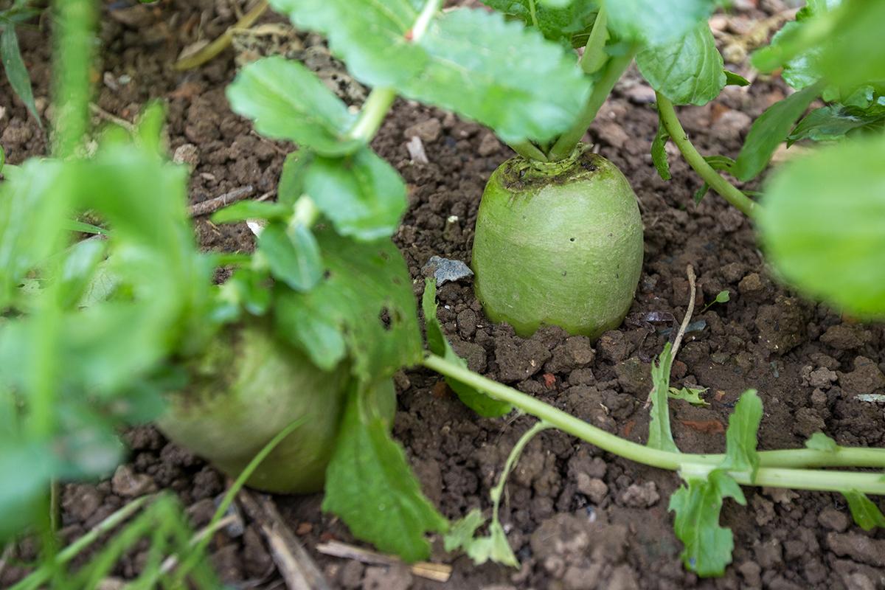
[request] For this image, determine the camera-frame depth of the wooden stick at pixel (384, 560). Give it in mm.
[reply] 511 millimeters
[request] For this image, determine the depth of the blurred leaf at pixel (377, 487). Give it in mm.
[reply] 488 millimeters
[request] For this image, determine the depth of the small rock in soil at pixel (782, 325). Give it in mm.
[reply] 640 millimeters
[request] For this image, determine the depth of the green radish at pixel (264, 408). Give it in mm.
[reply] 472 millimeters
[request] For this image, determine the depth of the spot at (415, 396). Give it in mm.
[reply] 584 millimeters
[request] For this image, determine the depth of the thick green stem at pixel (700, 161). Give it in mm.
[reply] 632 millimeters
